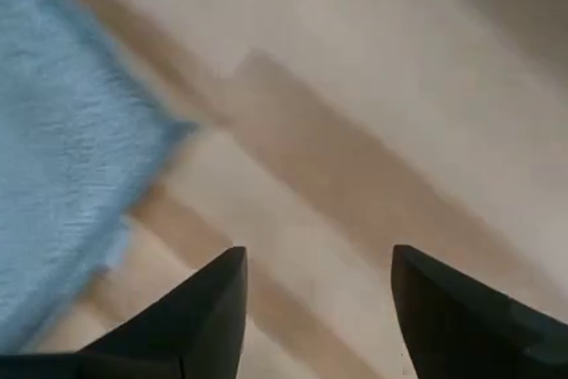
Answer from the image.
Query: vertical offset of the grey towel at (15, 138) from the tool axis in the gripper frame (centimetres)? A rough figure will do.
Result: 2 up
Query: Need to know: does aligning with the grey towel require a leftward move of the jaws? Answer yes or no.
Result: Yes
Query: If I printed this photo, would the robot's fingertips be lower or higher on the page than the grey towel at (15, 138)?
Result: Lower
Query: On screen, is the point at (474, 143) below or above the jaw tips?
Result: Above
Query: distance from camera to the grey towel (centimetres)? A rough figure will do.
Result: 15
